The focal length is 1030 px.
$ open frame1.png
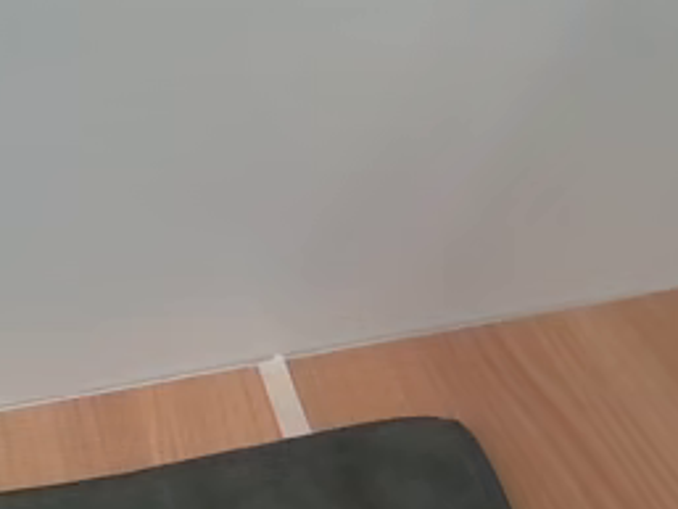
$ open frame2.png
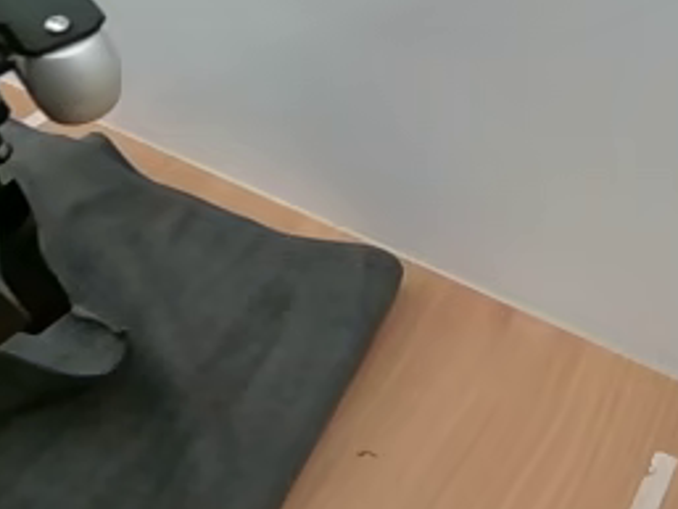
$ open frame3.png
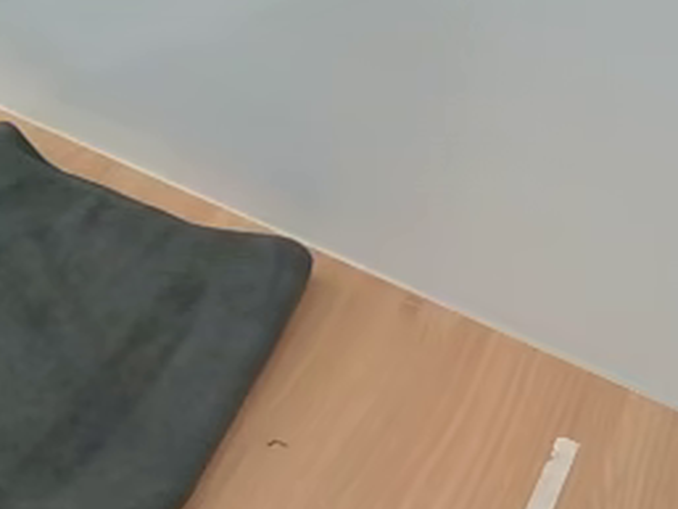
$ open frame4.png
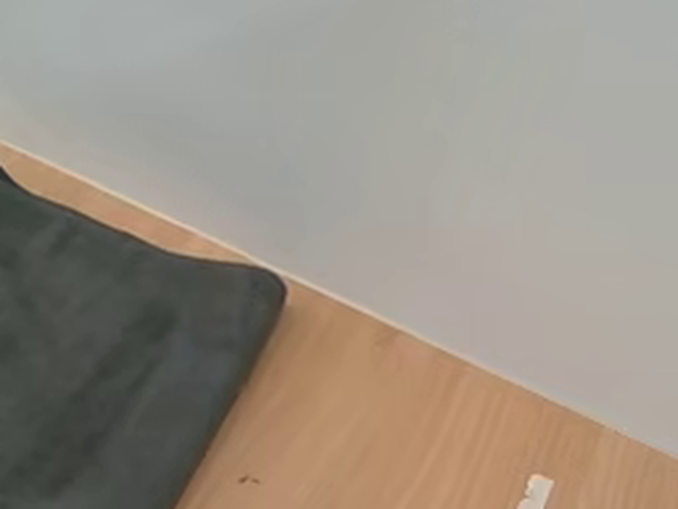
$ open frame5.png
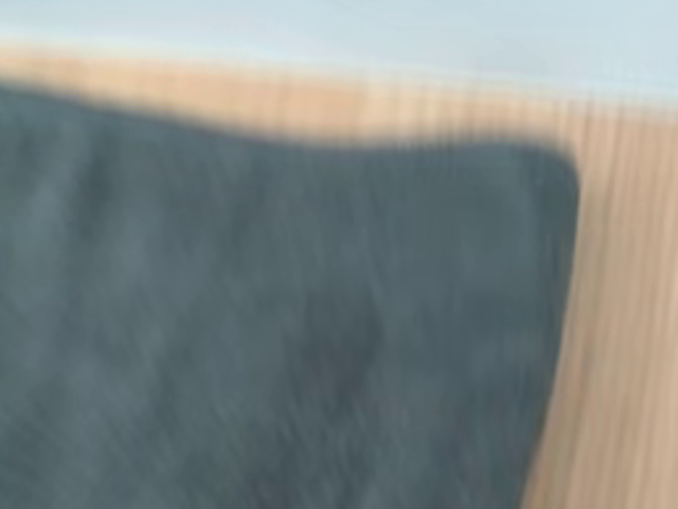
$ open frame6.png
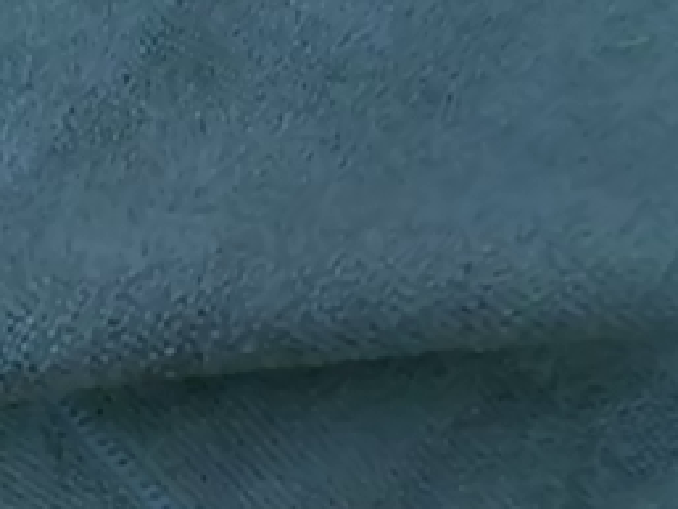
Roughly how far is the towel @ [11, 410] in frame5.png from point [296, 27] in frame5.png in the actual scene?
The distance of the towel @ [11, 410] in frame5.png from point [296, 27] in frame5.png is about 10 centimetres.

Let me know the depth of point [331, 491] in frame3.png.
The estimated depth of point [331, 491] in frame3.png from the camera is 48 centimetres.

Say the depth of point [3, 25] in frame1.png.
The photo places point [3, 25] in frame1.png at a depth of 30 centimetres.

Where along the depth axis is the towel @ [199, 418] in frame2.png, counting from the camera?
The photo places the towel @ [199, 418] in frame2.png at a depth of 50 centimetres.

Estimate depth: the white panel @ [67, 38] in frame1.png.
The depth at the white panel @ [67, 38] in frame1.png is 31 centimetres.

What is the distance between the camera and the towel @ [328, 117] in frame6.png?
The depth of the towel @ [328, 117] in frame6.png is 20 centimetres.

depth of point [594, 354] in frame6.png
The photo places point [594, 354] in frame6.png at a depth of 19 centimetres.

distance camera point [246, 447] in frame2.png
In camera coordinates, point [246, 447] in frame2.png has a depth of 49 centimetres.

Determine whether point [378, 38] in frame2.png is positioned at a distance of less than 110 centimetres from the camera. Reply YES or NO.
YES.

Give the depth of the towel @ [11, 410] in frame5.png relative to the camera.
Seen from the camera, the towel @ [11, 410] in frame5.png lies at a depth of 21 centimetres.

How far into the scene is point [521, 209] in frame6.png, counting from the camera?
Measured from the camera, point [521, 209] in frame6.png is 19 centimetres away.

